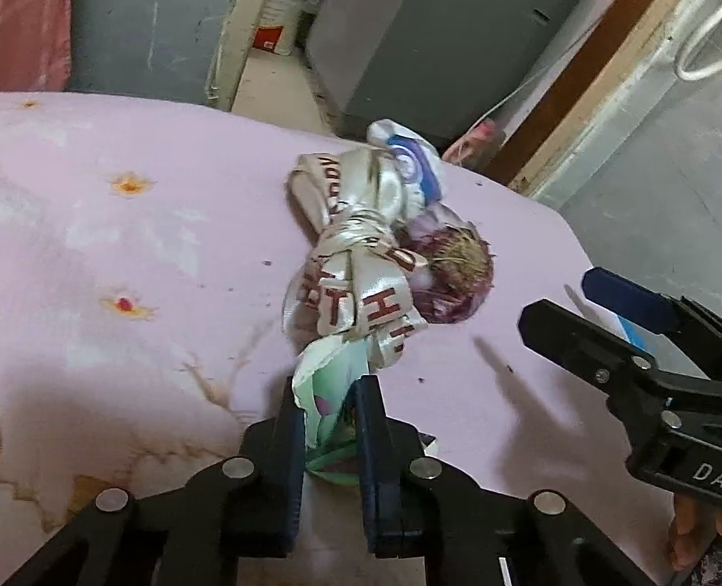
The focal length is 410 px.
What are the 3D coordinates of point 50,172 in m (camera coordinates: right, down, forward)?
(-0.112, -0.044, 0.112)

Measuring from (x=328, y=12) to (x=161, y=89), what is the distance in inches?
34.00

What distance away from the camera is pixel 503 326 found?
0.17 m

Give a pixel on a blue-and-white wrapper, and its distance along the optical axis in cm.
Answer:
[410,162], 15.8 cm

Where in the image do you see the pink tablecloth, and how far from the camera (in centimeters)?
(56, 316), 9.1 centimeters

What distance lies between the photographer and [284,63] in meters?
1.25

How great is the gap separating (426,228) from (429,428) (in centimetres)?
7.6

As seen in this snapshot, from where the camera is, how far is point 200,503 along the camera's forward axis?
0.211 feet

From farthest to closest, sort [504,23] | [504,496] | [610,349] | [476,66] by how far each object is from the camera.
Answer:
1. [476,66]
2. [504,23]
3. [610,349]
4. [504,496]

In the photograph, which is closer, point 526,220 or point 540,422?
point 540,422

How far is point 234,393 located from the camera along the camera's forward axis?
0.11m

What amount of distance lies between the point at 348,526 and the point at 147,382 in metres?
0.07

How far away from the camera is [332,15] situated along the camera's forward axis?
1.07 metres

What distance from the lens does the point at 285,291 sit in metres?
0.14

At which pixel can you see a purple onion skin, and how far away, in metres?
(453, 272), 0.153 metres

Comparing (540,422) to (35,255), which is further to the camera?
(540,422)

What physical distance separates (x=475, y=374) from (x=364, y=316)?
0.201 ft

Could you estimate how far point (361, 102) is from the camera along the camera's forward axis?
1024 millimetres

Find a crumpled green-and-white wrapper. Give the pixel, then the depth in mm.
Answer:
[327,376], 110 mm

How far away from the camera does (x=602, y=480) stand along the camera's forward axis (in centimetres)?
14.5

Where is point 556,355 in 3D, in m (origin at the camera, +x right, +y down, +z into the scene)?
(0.069, 0.022, 0.132)
